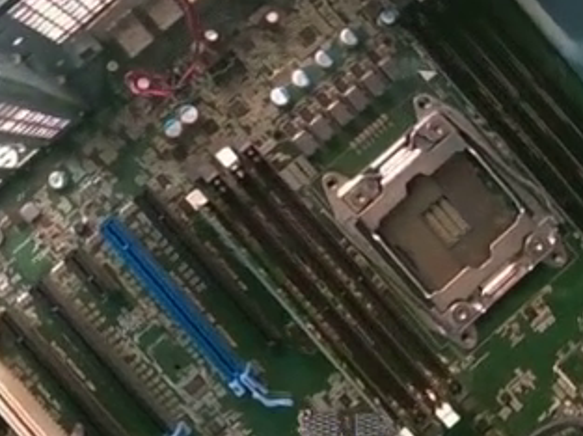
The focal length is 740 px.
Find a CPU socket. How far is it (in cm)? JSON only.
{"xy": [444, 211], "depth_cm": 34.1}
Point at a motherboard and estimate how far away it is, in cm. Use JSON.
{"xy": [339, 192], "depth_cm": 33.8}
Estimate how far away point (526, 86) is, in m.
0.34
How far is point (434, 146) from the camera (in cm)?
33.5
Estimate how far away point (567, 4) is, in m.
0.32
